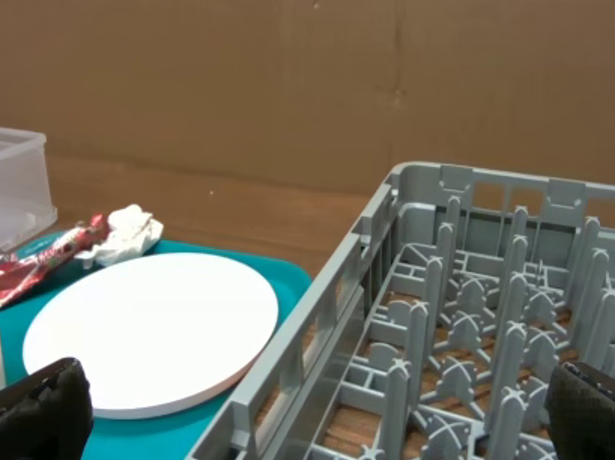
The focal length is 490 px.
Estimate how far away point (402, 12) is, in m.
0.558
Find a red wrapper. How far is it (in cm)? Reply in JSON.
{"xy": [14, 272], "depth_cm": 42.6}
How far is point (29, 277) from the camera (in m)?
0.428
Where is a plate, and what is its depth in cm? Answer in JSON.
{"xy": [164, 322], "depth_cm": 40.4}
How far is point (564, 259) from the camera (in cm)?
44.8
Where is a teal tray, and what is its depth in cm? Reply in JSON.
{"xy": [137, 450], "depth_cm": 29.7}
